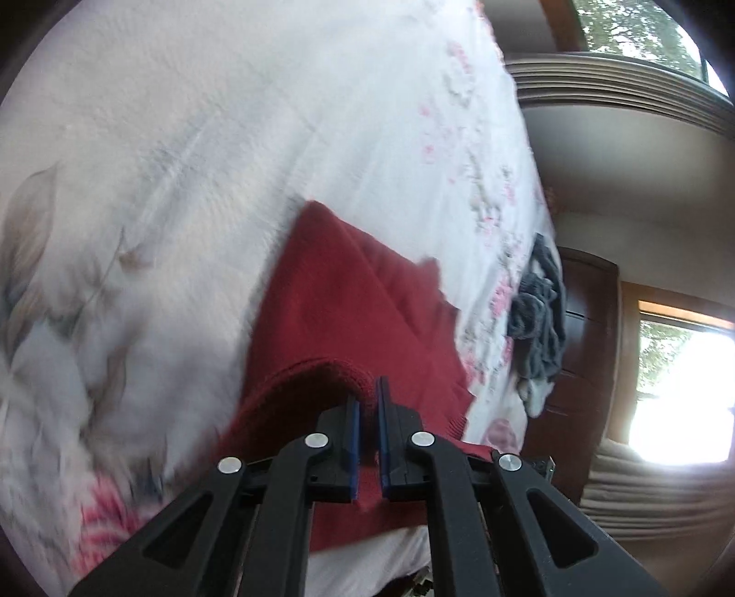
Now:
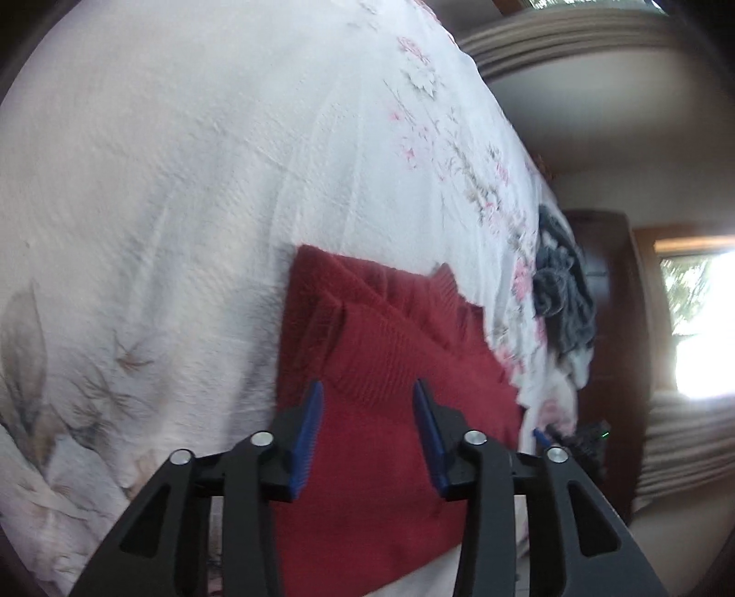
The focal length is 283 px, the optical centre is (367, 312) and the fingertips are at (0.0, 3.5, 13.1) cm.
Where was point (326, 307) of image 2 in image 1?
[320, 262]
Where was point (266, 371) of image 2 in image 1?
[250, 305]
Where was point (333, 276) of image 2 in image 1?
[334, 235]
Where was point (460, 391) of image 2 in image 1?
[420, 379]
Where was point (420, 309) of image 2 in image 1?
[401, 291]
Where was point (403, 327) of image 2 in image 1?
[383, 302]
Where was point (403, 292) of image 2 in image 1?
[389, 270]
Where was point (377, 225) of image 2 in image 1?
[382, 204]
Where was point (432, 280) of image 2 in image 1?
[417, 269]
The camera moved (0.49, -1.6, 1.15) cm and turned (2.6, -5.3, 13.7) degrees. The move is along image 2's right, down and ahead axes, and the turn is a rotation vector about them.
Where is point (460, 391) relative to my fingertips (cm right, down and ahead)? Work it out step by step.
Same point in image 1: (420, 379)
Lens distortion: too large to triangulate
Depth by eye: about 31.2 cm
Right of the camera: about 10.9 cm
Down from the camera: about 9.3 cm
From the fingertips = (right, down, depth) - fingertips = (10.9, 9.3, 31.2) - (0.0, 3.5, 13.1) = (10.9, 5.8, 18.1) cm
Between the fingers? no
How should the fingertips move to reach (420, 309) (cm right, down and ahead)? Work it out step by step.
Same point in image 1: (401, 291)
Lens distortion: small
With the camera's turn undone = (401, 291) rotated by (-2.6, 5.3, -13.7) degrees = (423, 293)
Shift in y = 293 - 309 = -16 px
Pixels from centre = 293 - 312 = -19 px
Depth = (focal length * move down - pixels from centre * move ahead) / shift = (283 * (-1.6) - (-19) * 1.15) / (-16) = (-452.8 - (-21.85)) / (-16) = -430.95 / (-16) = 26.9 cm
Right of the camera = (x - centre x) * depth / focal length = (420 - 367) * 26.9 / 283 = 5.0 cm
Down from the camera = (y - centre y) * depth / focal length = (309 - 312) * 26.9 / 283 = -0.3 cm
From the fingertips = (right, down, depth) - fingertips = (5.0, -0.3, 26.9) - (0.0, 3.5, 13.1) = (5.0, -3.8, 13.8) cm
Between the fingers? no
